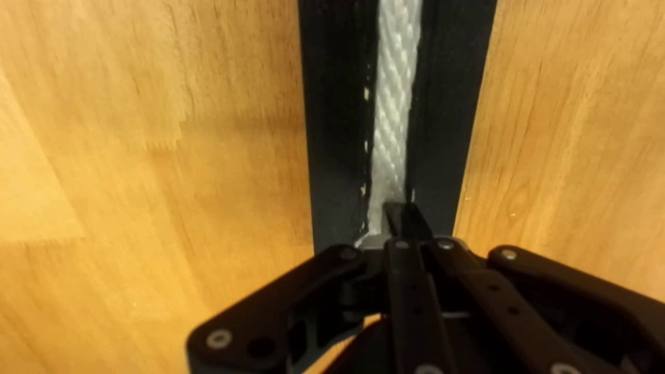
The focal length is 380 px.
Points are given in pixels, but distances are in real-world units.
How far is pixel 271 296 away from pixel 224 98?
5.19 inches

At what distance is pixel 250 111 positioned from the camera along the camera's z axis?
8.03 inches

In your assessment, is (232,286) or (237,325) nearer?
(237,325)

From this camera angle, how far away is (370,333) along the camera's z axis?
0.091 meters

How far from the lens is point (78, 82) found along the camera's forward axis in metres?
0.191

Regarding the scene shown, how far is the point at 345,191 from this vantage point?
167 millimetres

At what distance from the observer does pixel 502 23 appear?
0.187 meters

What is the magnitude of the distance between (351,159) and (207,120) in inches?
3.62

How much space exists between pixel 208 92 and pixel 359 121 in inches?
3.59

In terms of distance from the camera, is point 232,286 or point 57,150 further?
point 232,286

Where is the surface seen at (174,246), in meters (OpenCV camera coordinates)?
(-0.106, 0.038, 0.252)

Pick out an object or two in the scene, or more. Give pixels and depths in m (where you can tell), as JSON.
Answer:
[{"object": "rope", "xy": [394, 103]}, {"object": "black bar", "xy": [335, 130], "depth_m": 0.152}]

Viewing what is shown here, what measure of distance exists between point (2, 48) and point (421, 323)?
0.222 meters

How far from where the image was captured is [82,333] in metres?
0.293

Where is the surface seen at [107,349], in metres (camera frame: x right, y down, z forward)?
(-0.182, 0.128, 0.305)

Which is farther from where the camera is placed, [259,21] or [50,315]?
[50,315]

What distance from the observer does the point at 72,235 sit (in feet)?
0.794

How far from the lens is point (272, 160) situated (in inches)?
8.69
